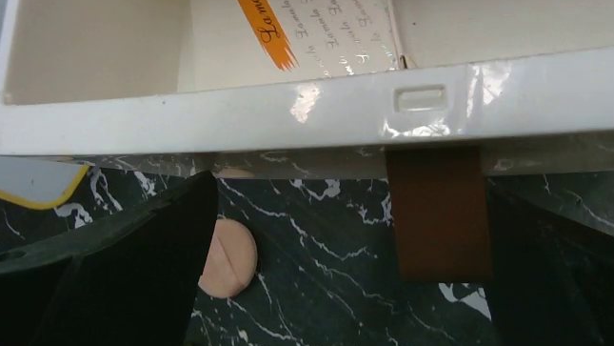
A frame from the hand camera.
**Question:** Reading the picture as a north-up map, is the brown handle further south than the white square palette?
**Answer:** yes

**Question:** If you had to nudge the round brownish-pink compact out of the gripper's reach, which direction, left or right, in the camera frame would you nudge it?
**Answer:** left

**Question:** Picture this frame reflected across its horizontal center line. On which side of the brown handle, left or right, does the white square palette land?
**Answer:** left

**Question:** If a detector's box for the white square palette landed squarely on the brown handle, is the box displaced to the right or left of where it belongs?
**Answer:** right

